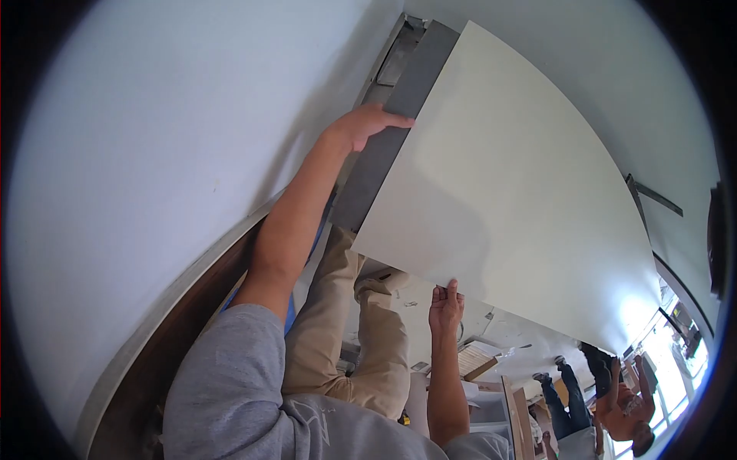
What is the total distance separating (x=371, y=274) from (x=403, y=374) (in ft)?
1.73

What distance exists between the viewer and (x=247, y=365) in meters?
0.16

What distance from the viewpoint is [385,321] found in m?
0.73

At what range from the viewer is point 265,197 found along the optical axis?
334 millimetres

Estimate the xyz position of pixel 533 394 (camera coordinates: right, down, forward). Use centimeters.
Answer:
(168.3, 156.1, 155.3)

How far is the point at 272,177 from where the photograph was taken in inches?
13.07

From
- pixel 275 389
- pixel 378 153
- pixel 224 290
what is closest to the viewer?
pixel 275 389

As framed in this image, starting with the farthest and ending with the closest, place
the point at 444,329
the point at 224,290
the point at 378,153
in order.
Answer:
the point at 444,329
the point at 378,153
the point at 224,290

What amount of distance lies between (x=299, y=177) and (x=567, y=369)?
230.8 cm

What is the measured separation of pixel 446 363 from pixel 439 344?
49 mm

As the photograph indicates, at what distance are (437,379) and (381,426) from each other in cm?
20.5

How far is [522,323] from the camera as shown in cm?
119.6

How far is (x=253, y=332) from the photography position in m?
0.19

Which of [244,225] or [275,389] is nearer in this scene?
[275,389]

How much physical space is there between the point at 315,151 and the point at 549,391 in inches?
89.28

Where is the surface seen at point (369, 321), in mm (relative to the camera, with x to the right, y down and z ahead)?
(7, 263, 746)

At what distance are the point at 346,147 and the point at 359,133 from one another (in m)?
0.03

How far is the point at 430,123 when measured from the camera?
334 millimetres

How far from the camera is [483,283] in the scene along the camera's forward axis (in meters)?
0.48

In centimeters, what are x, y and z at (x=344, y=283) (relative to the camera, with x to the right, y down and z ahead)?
(-5.6, 10.6, 57.4)

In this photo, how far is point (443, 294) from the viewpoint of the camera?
1.685ft

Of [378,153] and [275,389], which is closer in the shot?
[275,389]
